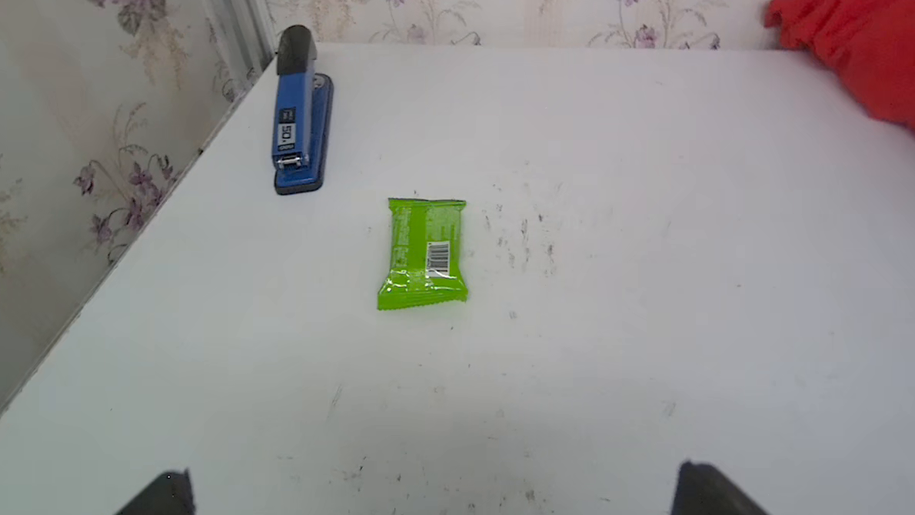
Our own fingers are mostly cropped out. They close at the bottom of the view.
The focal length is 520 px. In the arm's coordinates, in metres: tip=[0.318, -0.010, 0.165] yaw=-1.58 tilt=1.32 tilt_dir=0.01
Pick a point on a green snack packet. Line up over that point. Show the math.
Green snack packet: pixel (424, 255)
Where the gripper would land: below the image
Gap right in the image: about -0.020 m
Gap up in the image: about 0.185 m
Image right, in the arm's axes = (cos(yaw), sin(yaw)) = (cos(-1.58), sin(-1.58)) = (-0.009, -1.000)
Image up, in the arm's axes = (-sin(yaw), cos(yaw)) = (1.000, -0.009)
Move = gap right * image right + gap up * image up = -0.020 * (-0.009, -1.000) + 0.185 * (1.000, -0.009) = (0.185, 0.018) m
Target = tip + move = (0.318, -0.010) + (0.185, 0.018) = (0.503, 0.008) m
Length of the move = sqrt(0.185^2 + 0.018^2) = 0.186 m
Already lined up (within 0.02 m)? 0.186 >= 0.02, so no
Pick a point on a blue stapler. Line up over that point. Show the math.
Blue stapler: pixel (298, 122)
Where the gripper would land: below the image
Gap right in the image: about -0.113 m
Gap up in the image: about 0.296 m
Image right, in the arm's axes = (cos(yaw), sin(yaw)) = (cos(-1.58), sin(-1.58)) = (-0.009, -1.000)
Image up, in the arm's axes = (-sin(yaw), cos(yaw)) = (1.000, -0.009)
Move = gap right * image right + gap up * image up = -0.113 * (-0.009, -1.000) + 0.296 * (1.000, -0.009) = (0.297, 0.110) m
Target = tip + move = (0.318, -0.010) + (0.297, 0.110) = (0.615, 0.100) m
Length of the move = sqrt(0.297^2 + 0.110^2) = 0.317 m
Already lined up (within 0.02 m)? 0.317 >= 0.02, so no
